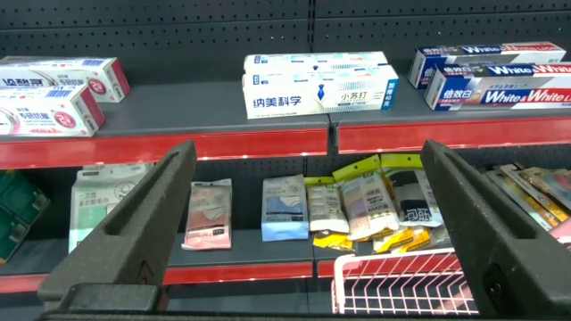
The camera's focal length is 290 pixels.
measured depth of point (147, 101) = 48.1 cm
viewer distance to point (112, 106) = 47.0 cm
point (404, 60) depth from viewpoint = 57.5 cm
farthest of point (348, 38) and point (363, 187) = point (363, 187)
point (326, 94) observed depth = 40.8 cm
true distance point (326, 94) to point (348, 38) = 28.7 cm
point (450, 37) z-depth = 62.3 cm
